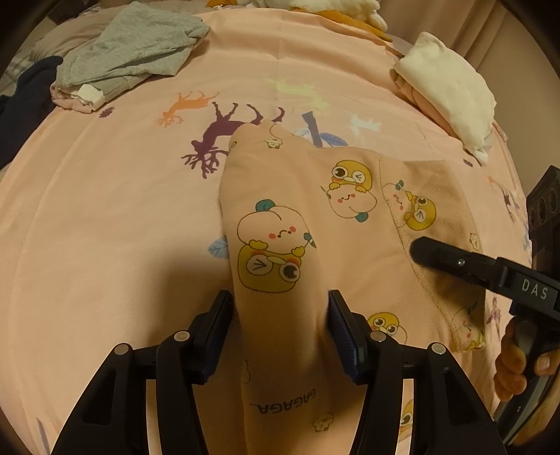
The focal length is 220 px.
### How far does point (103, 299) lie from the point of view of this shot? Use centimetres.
10.2cm

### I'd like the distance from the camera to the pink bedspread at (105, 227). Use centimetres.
12.3cm

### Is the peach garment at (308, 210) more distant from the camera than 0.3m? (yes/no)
no

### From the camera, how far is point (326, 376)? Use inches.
3.6in

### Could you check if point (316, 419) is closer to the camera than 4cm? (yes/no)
no

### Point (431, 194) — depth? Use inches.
5.4in

